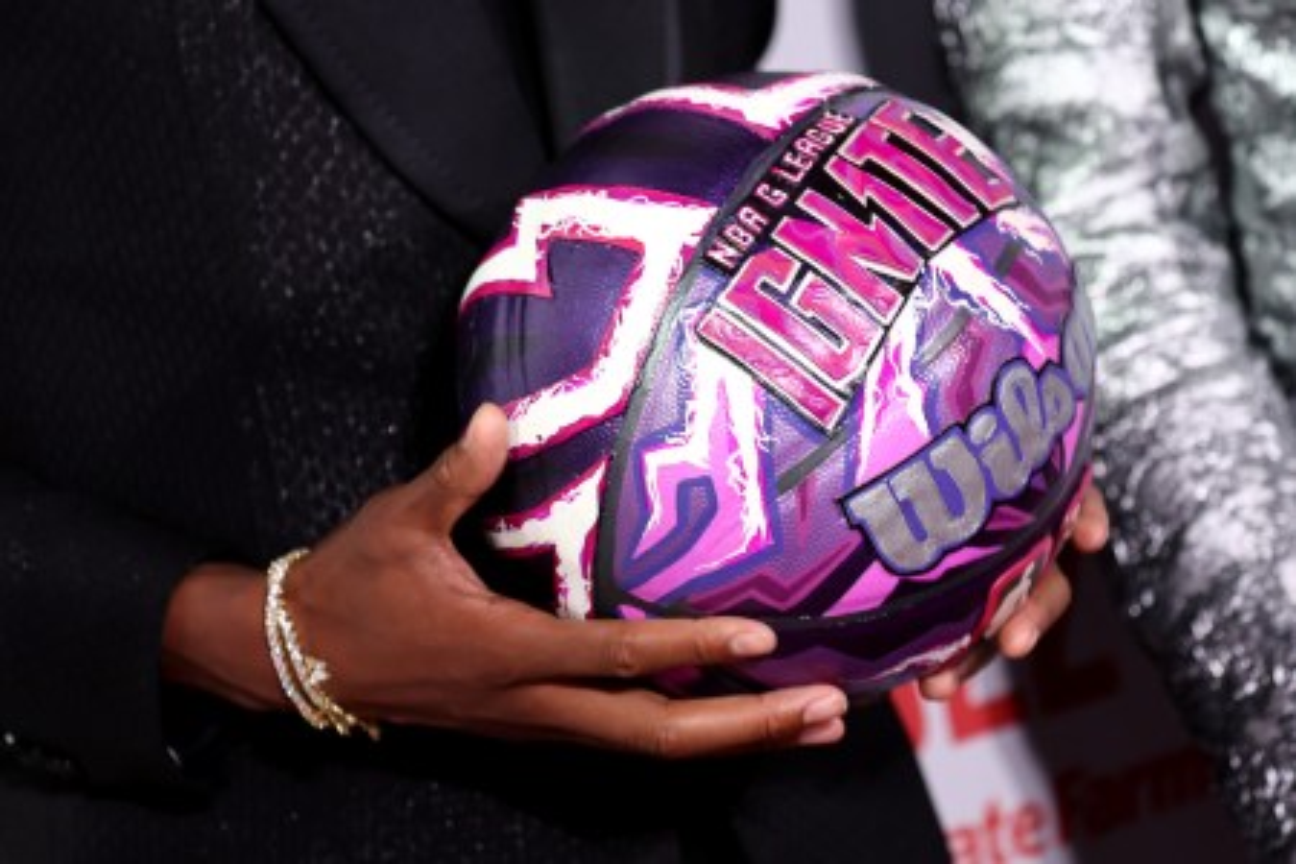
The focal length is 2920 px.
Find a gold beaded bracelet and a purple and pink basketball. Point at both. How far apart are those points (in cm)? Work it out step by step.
Gold beaded bracelet: pixel (298, 660), depth ≈ 110.9 cm
Purple and pink basketball: pixel (784, 378), depth ≈ 105.7 cm
Offset in the image plane ≈ 21.1 cm
Depth offset = 110.9 - 105.7 = 5.2 cm
Straight-line distance = √(offset in the image plane² + depth offset²) = √(21.1² + 5.2²) = 21.7 cm
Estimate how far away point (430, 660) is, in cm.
107.7
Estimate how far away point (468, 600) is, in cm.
105.9
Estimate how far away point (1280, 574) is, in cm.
139.5
